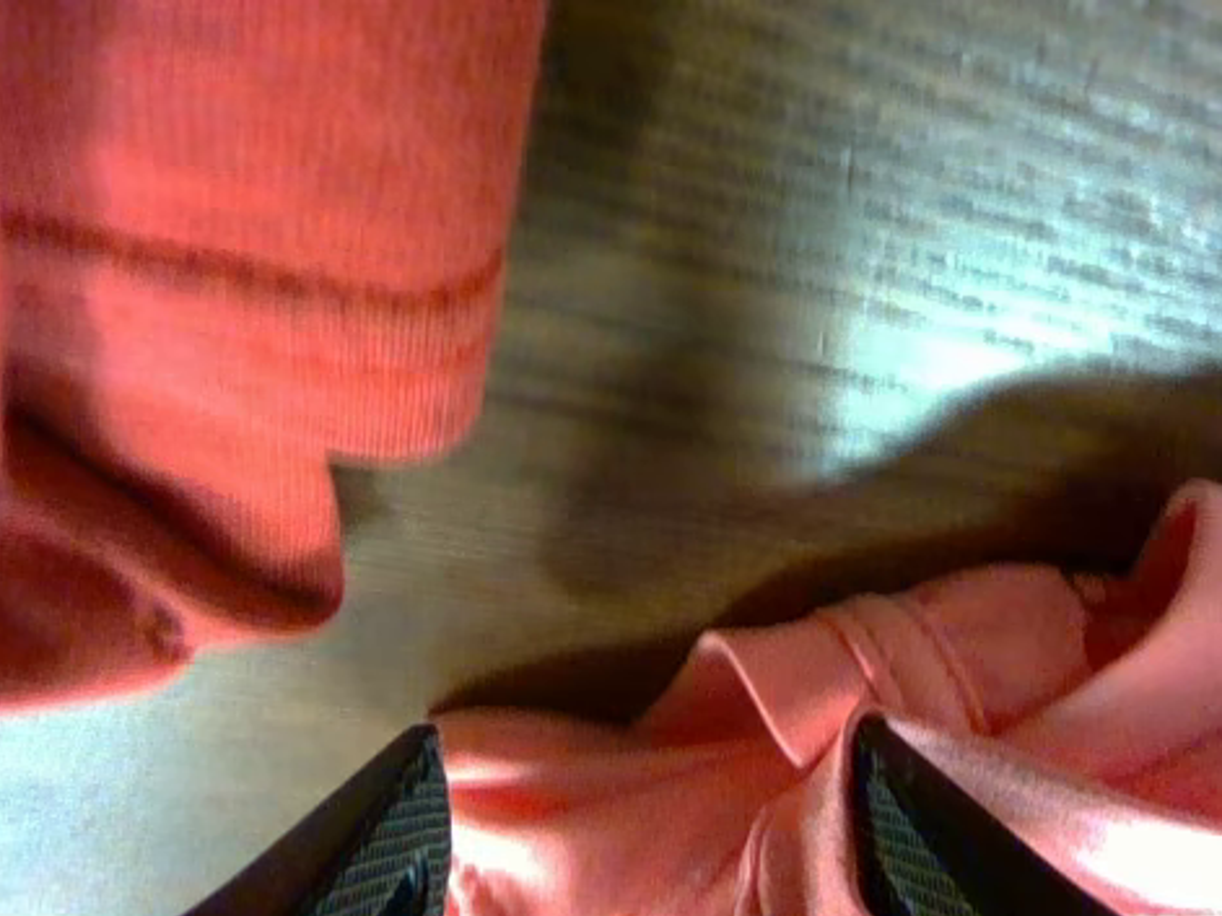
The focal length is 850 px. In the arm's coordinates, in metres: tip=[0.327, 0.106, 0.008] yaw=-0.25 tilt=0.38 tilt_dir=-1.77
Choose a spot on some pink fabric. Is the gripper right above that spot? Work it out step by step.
Pink fabric: at (1202, 766)
Where the gripper would land: (645, 616)
Error right in the picture ≈ 0.062 m
Error up in the picture ≈ 0.002 m
Picture right, in the arm's axes = (cos(yaw), sin(yaw)) = (cos(-0.25), sin(-0.25)) = (0.969, -0.247)
Picture up, in the arm's axes = (-sin(yaw), cos(yaw)) = (0.247, 0.969)
Move = error right × picture right + error up × picture up = 0.062 × (0.969, -0.247) + 0.002 × (0.247, 0.969) = (0.061, -0.013) m
New position = tip + move = (0.327, 0.106) + (0.061, -0.013) = (0.388, 0.093) m
Length of the move = √(0.061² + (-0.013)²) = 0.062 m
Lined up (within 0.02 m)? 0.062 ≥ 0.02, so no
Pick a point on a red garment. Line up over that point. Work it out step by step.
Red garment: at (169, 193)
Where the gripper would land: (645, 616)
Error right in the picture ≈ -0.025 m
Error up in the picture ≈ 0.070 m
Picture right, in the arm's axes = (cos(yaw), sin(yaw)) = (cos(-0.25), sin(-0.25)) = (0.969, -0.247)
Picture up, in the arm's axes = (-sin(yaw), cos(yaw)) = (0.247, 0.969)
Move = error right × picture right + error up × picture up = -0.025 × (0.969, -0.247) + 0.070 × (0.247, 0.969) = (-0.007, 0.074) m
New position = tip + move = (0.327, 0.106) + (-0.007, 0.074) = (0.320, 0.180) m
Length of the move = √((-0.007)² + 0.074²) = 0.074 m
Already lined up (within 0.02 m)? 0.074 ≥ 0.02, so no
